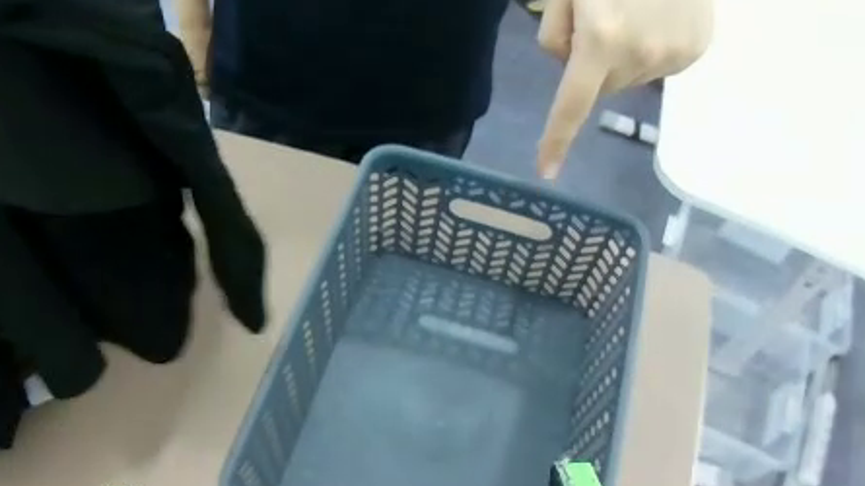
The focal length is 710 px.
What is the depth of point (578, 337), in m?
0.596
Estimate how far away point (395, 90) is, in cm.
78.0
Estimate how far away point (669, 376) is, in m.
0.583
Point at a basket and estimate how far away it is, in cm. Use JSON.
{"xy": [451, 358], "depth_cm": 58.0}
